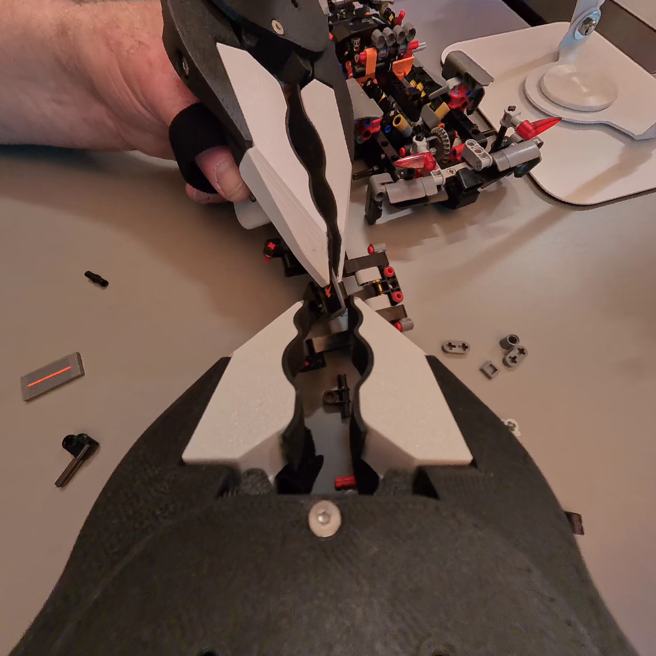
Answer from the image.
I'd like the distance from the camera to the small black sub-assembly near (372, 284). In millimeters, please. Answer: It's about 164 millimeters away.
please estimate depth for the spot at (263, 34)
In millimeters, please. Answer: The spot at (263, 34) sits about 120 millimeters away.
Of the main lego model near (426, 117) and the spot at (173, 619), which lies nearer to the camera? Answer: The spot at (173, 619), it seems.
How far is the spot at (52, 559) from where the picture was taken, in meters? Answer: 0.132 meters or so.
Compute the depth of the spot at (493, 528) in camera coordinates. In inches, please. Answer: I'd estimate 2.0 inches.
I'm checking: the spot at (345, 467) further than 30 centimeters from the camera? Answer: no
